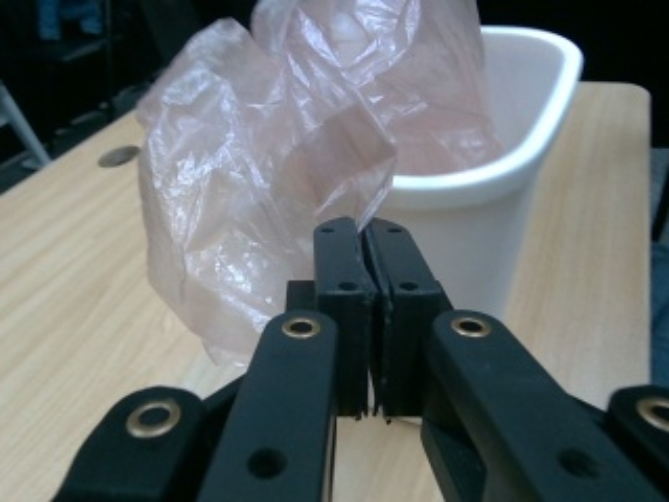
> How far from the camera would you say the spot at pixel (x=655, y=367) is?
The camera is 29.6 cm from the spot at pixel (x=655, y=367).
> Say the depth of the spot at pixel (x=383, y=151).
About 12.2 cm.
> From where this photo was taken, how far away is the spot at pixel (x=124, y=323)?
Around 31.5 cm.
> camera to the spot at pixel (x=118, y=105) distance pls
Around 227.3 cm.
> what's the real distance the spot at pixel (x=124, y=323) to the spot at pixel (x=655, y=367)
Around 35.6 cm, point to point.
> The spot at pixel (x=565, y=174) — depth?
Maybe 37.6 cm.
> Is the spot at pixel (x=208, y=300) in front of the spot at pixel (x=335, y=308), as seen from the camera? Reply YES or NO.
NO.
